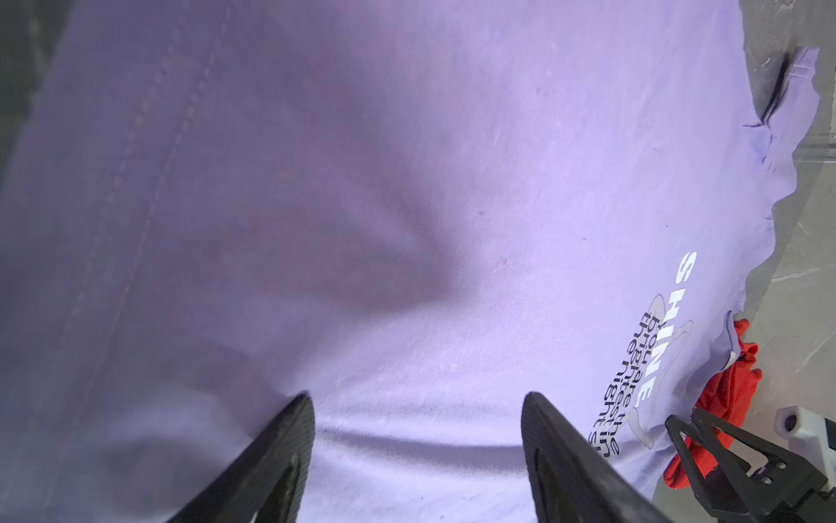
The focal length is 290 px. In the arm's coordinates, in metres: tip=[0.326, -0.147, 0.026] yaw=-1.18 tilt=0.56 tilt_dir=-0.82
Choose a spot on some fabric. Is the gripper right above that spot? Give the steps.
Fabric: pixel (416, 211)
Where the gripper would land: (388, 381)
Error right in the picture ≈ 0.010 m
Error up in the picture ≈ 0.060 m
Picture right, in the arm's axes = (cos(yaw), sin(yaw)) = (cos(-1.18), sin(-1.18)) = (0.381, -0.925)
Picture up, in the arm's axes = (-sin(yaw), cos(yaw)) = (0.925, 0.381)
Move = error right * picture right + error up * picture up = 0.010 * (0.381, -0.925) + 0.060 * (0.925, 0.381) = (0.059, 0.014) m
Target = tip + move = (0.326, -0.147) + (0.059, 0.014) = (0.385, -0.133) m
Length of the move = sqrt(0.059^2 + 0.014^2) = 0.061 m
Lined up (within 0.02 m)? 0.061 >= 0.02, so no
